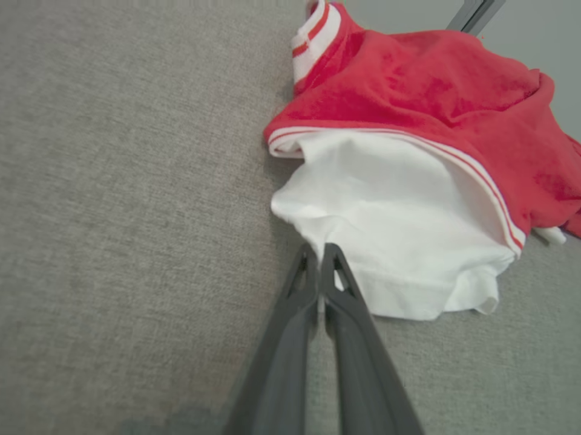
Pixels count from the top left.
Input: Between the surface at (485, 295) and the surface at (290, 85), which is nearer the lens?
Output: The surface at (485, 295).
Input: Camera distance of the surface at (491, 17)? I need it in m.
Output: Roughly 0.512m.
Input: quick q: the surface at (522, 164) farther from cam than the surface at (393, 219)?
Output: Yes.
